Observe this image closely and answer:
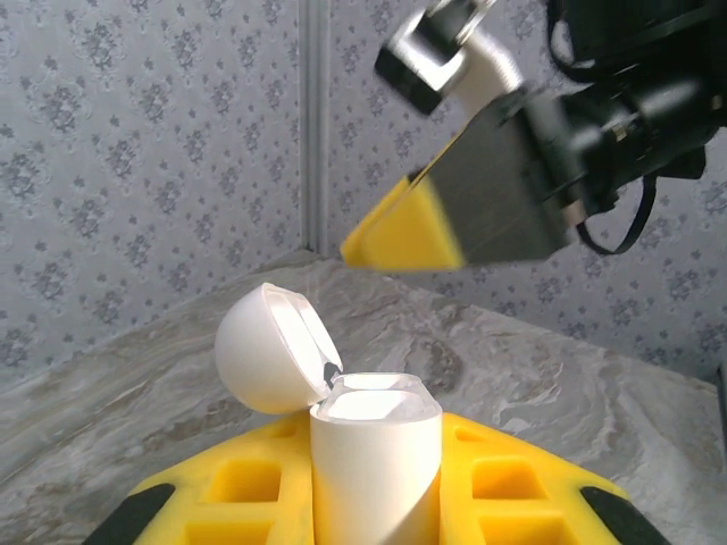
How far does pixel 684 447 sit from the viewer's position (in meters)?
0.484

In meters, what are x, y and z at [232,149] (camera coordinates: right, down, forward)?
(-0.209, -0.200, 0.721)

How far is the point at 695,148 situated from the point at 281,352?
0.210 m

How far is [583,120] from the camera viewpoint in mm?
178

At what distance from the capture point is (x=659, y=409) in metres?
0.536

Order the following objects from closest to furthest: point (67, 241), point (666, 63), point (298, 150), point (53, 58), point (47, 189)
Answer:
1. point (666, 63)
2. point (53, 58)
3. point (47, 189)
4. point (67, 241)
5. point (298, 150)

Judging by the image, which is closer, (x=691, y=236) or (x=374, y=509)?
(x=374, y=509)

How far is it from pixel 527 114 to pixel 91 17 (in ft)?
1.770

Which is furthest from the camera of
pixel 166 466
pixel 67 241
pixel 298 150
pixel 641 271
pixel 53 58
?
pixel 298 150

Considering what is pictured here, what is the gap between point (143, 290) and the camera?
0.650 meters

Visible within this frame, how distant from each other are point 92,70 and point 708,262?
2.710ft

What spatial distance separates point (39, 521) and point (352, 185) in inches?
27.03

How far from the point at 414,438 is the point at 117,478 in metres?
0.456

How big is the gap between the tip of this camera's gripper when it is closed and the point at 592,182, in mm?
143

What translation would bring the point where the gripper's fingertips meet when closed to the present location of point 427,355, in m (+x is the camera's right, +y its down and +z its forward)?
(0.089, 0.080, 0.520)

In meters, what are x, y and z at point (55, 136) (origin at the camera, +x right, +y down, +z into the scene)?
(-0.343, -0.152, 0.494)

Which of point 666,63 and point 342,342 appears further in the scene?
point 342,342

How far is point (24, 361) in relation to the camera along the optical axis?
0.531 meters

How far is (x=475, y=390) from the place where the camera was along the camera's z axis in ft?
1.817

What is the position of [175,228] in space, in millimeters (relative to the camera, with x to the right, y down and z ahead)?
(-280, -66, 670)

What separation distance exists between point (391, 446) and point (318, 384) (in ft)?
0.069

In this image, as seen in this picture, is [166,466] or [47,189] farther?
[47,189]

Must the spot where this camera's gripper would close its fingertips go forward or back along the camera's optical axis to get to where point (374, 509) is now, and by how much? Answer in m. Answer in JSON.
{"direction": "back", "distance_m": 0.033}

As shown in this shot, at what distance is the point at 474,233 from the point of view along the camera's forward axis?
160mm

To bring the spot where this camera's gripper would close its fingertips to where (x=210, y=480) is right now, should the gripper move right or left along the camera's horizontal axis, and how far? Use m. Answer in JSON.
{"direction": "left", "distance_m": 0.024}

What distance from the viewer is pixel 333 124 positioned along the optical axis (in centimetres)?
85.4

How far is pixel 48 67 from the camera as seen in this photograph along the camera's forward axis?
470mm
